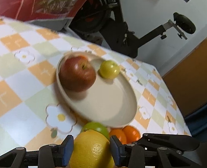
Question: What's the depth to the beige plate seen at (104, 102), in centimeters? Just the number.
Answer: 31.3

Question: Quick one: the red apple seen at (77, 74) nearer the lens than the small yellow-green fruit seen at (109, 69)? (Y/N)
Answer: Y

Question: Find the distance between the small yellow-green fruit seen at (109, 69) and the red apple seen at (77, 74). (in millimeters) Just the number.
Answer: 119

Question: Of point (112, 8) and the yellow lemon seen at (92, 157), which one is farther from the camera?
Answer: point (112, 8)

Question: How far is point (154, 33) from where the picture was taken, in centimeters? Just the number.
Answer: 109.7

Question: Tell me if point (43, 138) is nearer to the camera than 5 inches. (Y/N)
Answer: N

